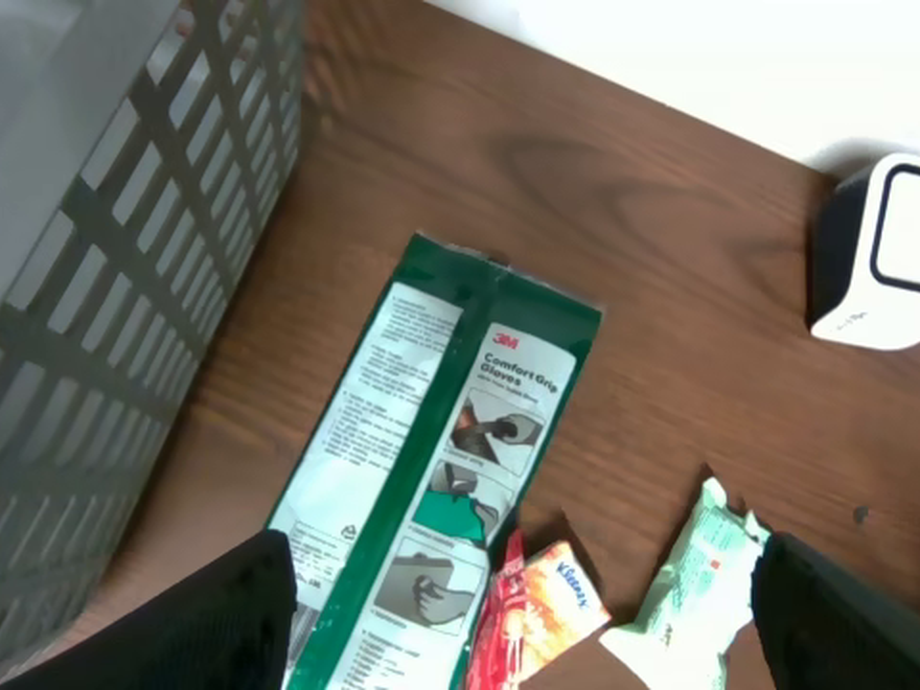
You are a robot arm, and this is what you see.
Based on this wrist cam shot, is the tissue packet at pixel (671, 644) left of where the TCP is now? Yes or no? No
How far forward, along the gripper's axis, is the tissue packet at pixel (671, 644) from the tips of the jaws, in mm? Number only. 177
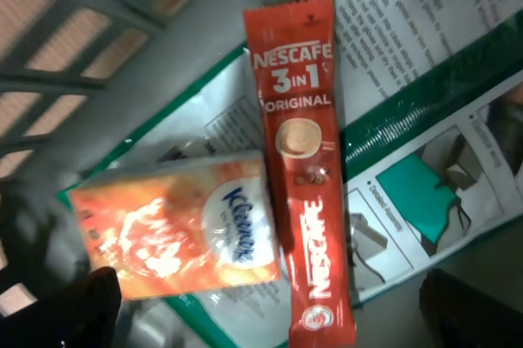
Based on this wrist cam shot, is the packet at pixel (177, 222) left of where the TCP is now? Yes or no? Yes
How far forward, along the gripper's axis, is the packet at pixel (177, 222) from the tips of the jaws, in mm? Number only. 28
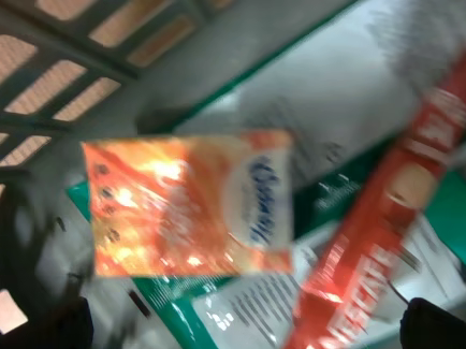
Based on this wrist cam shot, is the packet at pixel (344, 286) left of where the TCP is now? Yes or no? No
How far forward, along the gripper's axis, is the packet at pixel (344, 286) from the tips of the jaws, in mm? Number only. 39
